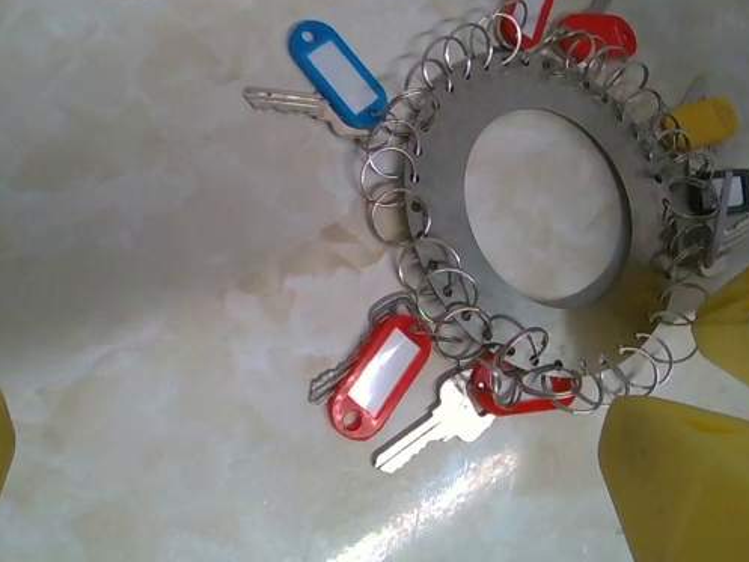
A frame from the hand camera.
Q1. Depth of the blue tag at column 323, row 56 from the viewer?
A1. 23.2 cm.

Q2. My fingers vs the red tag at column 394, row 354: how far apart, left to right?
A2. 3.2 cm right.

Q3. Looking down the gripper's axis, how far ahead of the tips is the red tag at column 394, row 354?
A3. 10.0 cm.

Q4. Determine the vertical component, in the gripper camera image, of the blue tag at column 323, row 56's offset from the gripper's pointing line.
A4. 2.2 cm up.

Q5. Which way must you shift to be aligned with the silver key at column 454, row 418: left or right?
A5. Right.

